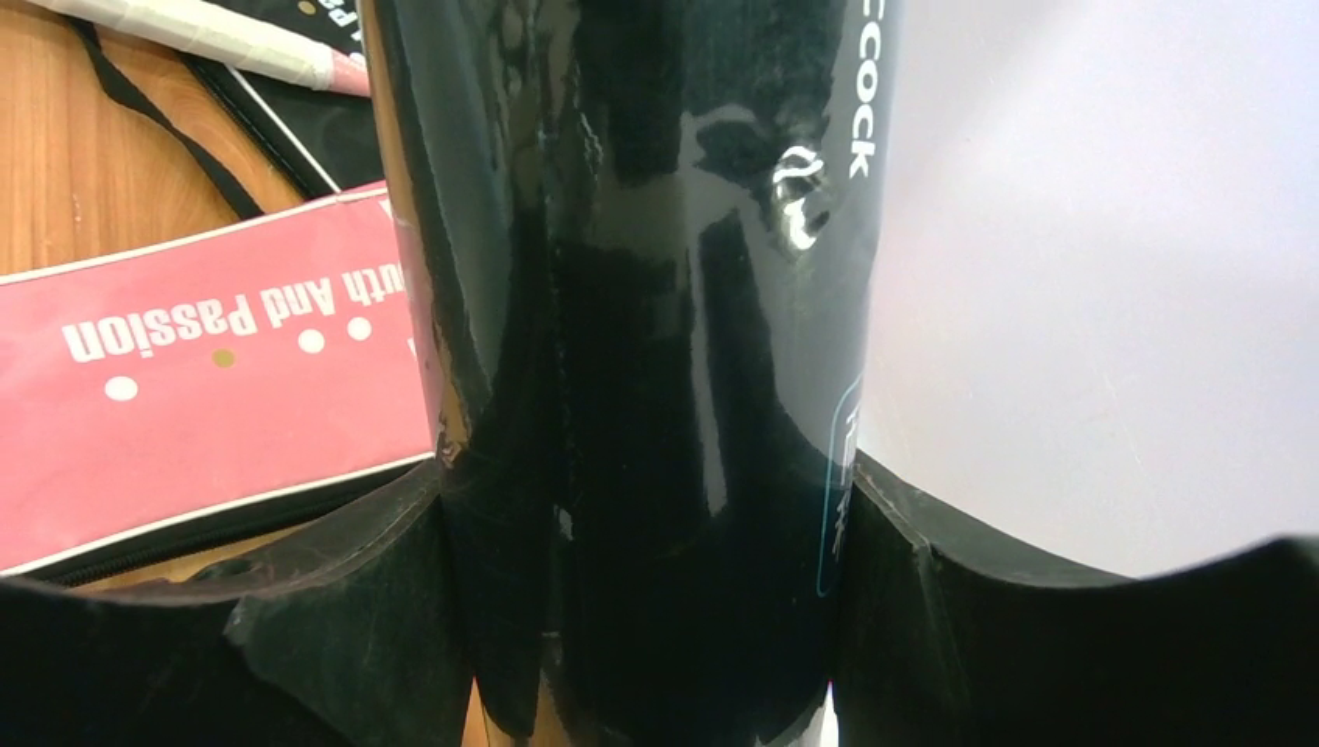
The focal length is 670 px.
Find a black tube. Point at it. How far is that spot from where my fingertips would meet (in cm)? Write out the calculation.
Where the fingertips would meet: at (626, 450), depth ≈ 14.9 cm
Black tube: at (633, 140), depth ≈ 6.5 cm
Ahead = object depth − fingertip depth = 6.5 − 14.9 = -8.4 cm
Right of the fingertips ≈ 0.4 cm
Down from the fingertips ≈ -4.0 cm
Straight-line distance = √(ahead² + right² + down²) = √((-8.4)² + 0.4² + (-4.0)²) = 9.3 cm
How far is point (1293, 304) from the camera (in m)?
0.47
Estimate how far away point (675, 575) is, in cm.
8.4
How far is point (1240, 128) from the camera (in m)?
0.49
